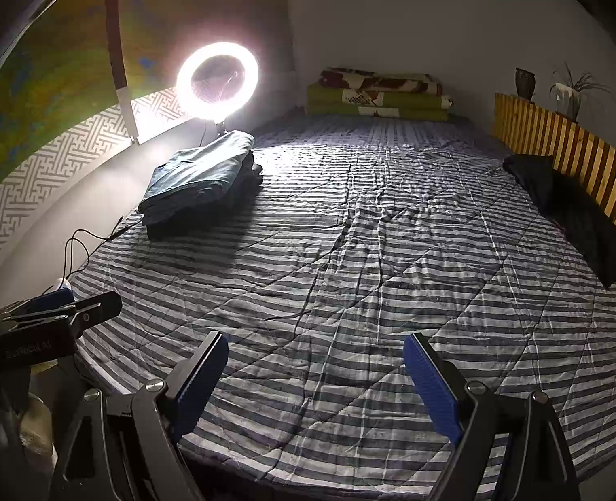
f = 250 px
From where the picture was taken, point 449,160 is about 65.0 cm away.
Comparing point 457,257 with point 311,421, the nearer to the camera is point 311,421.
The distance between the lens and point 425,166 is 61.8 cm.
